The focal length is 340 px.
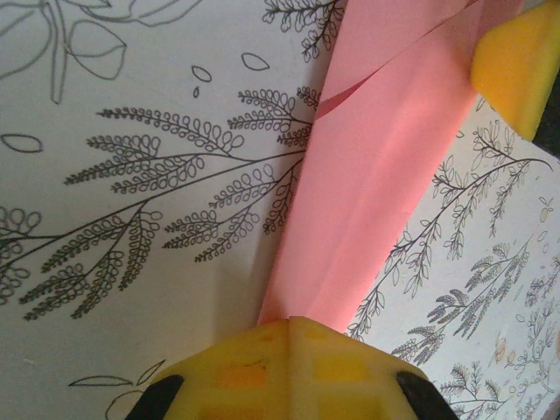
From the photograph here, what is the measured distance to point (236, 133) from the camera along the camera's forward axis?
0.254 ft

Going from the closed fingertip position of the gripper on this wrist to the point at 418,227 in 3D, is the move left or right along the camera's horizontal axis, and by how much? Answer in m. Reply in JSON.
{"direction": "right", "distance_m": 0.047}

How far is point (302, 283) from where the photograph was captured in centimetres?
9.4

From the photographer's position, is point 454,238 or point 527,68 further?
point 454,238

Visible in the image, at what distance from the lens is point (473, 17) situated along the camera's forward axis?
0.375ft

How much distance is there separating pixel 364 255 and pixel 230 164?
0.053 m

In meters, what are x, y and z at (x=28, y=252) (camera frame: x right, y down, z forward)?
(-0.045, 0.007, 0.060)

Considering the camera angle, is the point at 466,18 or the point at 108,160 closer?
the point at 108,160

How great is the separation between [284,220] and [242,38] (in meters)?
0.044

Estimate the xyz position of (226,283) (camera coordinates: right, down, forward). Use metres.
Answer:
(-0.014, 0.018, 0.083)

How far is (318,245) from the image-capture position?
0.312 feet

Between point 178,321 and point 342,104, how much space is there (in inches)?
2.68

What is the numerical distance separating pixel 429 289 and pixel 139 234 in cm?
11.0

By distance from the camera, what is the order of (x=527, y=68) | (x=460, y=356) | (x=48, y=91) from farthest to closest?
1. (x=460, y=356)
2. (x=527, y=68)
3. (x=48, y=91)

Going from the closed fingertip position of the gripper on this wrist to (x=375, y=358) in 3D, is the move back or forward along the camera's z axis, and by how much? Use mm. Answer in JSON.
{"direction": "back", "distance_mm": 26}

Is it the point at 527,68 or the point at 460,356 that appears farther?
the point at 460,356

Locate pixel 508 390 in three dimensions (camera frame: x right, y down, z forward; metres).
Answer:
(0.132, 0.105, 0.197)

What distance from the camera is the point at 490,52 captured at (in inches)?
4.05

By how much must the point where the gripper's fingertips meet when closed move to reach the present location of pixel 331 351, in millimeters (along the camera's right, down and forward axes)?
(8, -5, -22)

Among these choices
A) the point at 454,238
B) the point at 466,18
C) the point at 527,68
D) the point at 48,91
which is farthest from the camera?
the point at 454,238

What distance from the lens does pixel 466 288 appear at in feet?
0.488

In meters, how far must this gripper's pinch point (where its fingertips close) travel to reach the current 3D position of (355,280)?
0.028

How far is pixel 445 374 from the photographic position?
152 mm

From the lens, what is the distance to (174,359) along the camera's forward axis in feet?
0.258

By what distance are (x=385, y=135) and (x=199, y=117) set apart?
57mm

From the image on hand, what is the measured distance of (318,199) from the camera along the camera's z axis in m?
0.092
